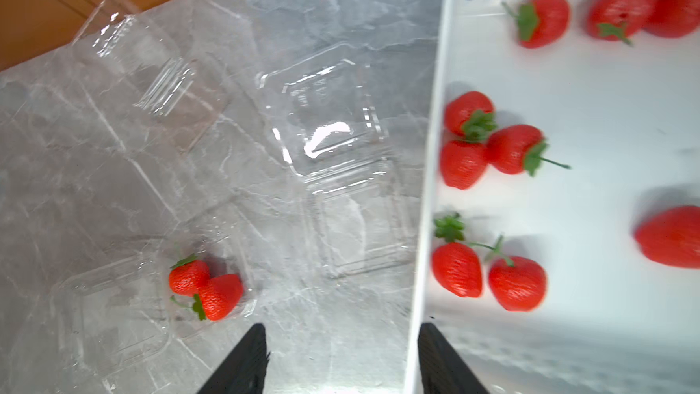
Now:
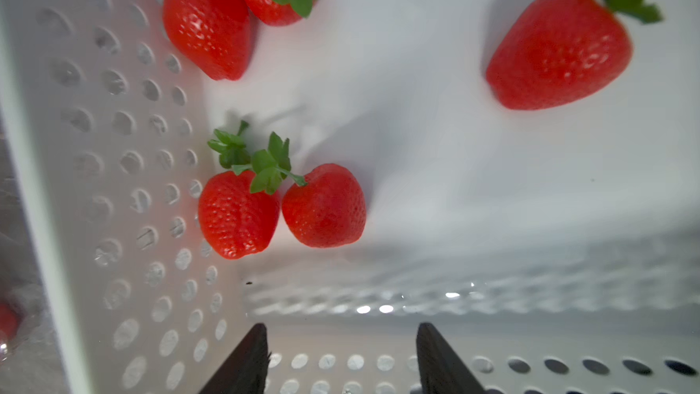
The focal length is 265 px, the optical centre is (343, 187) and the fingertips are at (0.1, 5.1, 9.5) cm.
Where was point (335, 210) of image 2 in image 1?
[530, 288]
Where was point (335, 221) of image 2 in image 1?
[528, 295]
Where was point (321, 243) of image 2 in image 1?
[510, 306]
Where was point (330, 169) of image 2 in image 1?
[530, 262]
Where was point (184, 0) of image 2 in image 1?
[466, 151]
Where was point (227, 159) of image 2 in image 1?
[442, 232]
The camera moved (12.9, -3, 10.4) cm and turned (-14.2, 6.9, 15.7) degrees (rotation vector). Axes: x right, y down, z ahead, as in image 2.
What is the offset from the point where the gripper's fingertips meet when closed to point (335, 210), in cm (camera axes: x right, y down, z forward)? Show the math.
Match in image 1: (530, 288)
Lens distortion: small
Corrected for the turn = (530, 288) rotated by (14.2, -6.9, -15.7) degrees = (490, 171)
Shift in x = 490 − 335 = 155 px
Pixels from centre = 490 − 343 = 147 px
Depth = (focal length × move right − pixels from centre × move ahead) / shift = (265 × 12.9 − 147 × 10.4) / 155 = (3418.5 − 1528.8) / 155 = 1889.7 / 155 = 12.2 cm
Right of the camera = (x − centre x) × depth / focal length = (335 − 343) × 12.2 / 265 = -0.4 cm
Down from the camera = (y − centre y) × depth / focal length = (210 − 187) × 12.2 / 265 = 1.1 cm
Offset = (right, down, depth) − fingertips = (-0.4, 1.1, 12.2) − (0.1, 5.1, 9.5) = (-0.5, -4.0, 2.7) cm
If I closed now, would that point be between the fingertips? no
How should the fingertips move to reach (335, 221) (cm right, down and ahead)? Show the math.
Match in image 1: (528, 295)
Lens distortion: small
Corrected for the turn = (528, 295) rotated by (14.2, -6.9, -15.7) degrees = (489, 177)
Shift in x = 489 − 335 = 154 px
Pixels from centre = 489 − 343 = 146 px
Depth = (focal length × move right − pixels from centre × move ahead) / shift = (265 × 12.9 − 146 × 10.4) / 154 = (3418.5 − 1518.4) / 154 = 1900.1 / 154 = 12.3 cm
Right of the camera = (x − centre x) × depth / focal length = (335 − 343) × 12.3 / 265 = -0.4 cm
Down from the camera = (y − centre y) × depth / focal length = (221 − 187) × 12.3 / 265 = 1.6 cm
Offset = (right, down, depth) − fingertips = (-0.4, 1.6, 12.3) − (0.1, 5.1, 9.5) = (-0.5, -3.5, 2.8) cm
If I closed now, would that point be between the fingertips? no
